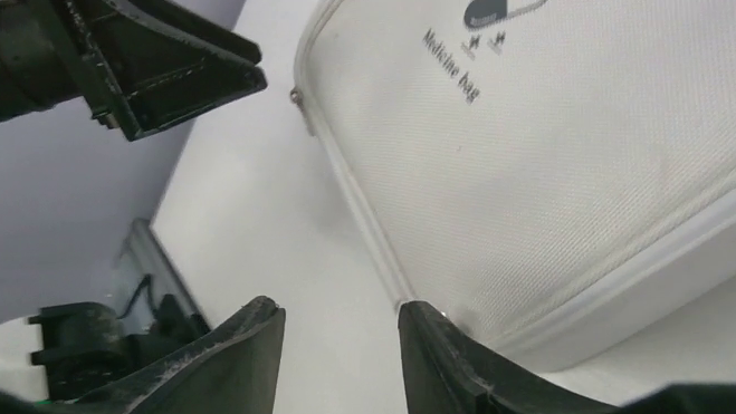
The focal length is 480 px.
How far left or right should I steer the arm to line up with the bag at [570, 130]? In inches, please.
3.3 inches right
